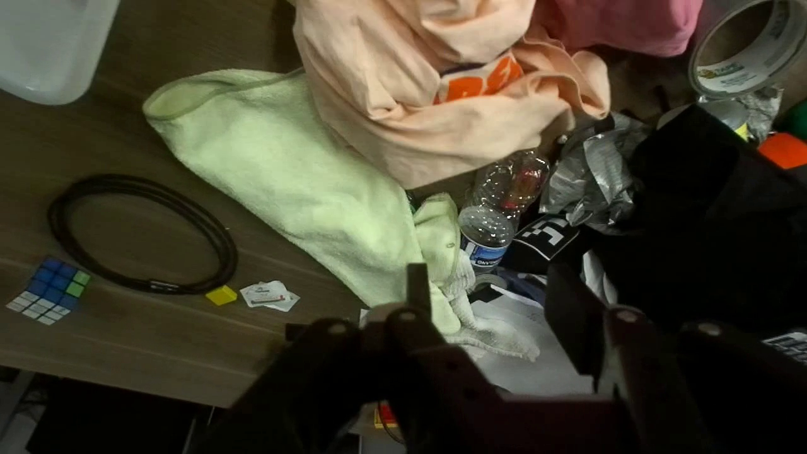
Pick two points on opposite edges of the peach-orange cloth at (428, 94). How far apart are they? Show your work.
True size ≈ 24.2 cm
Opposite edges: (313, 94), (609, 94)
Apparent size = 609 - 313 = 296 px
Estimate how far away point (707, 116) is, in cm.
39.4
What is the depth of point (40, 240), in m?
0.583
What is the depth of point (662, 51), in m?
0.351
